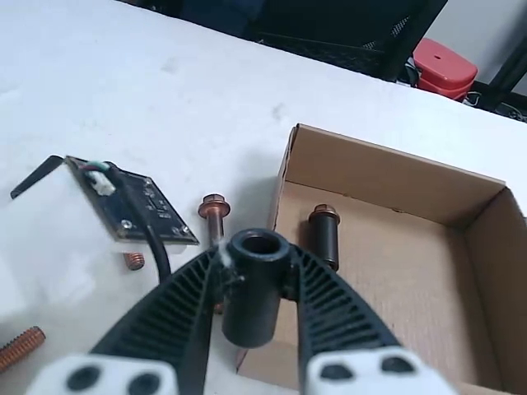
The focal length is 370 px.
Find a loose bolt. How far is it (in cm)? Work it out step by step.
Location: (215, 216)
Opposite edges: (209, 195), (223, 236)
Size in the image = sqrt((223 - 209)^2 + (236 - 195)^2) = 43 px
Actual size: about 3.4 cm
Distance = focal length * actual size / size in the image = 370 * 3.4 / 43 = 29.3 cm
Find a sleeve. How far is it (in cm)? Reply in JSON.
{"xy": [254, 288], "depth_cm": 12.1}
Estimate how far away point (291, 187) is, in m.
0.344
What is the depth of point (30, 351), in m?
0.202
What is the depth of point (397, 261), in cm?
31.7
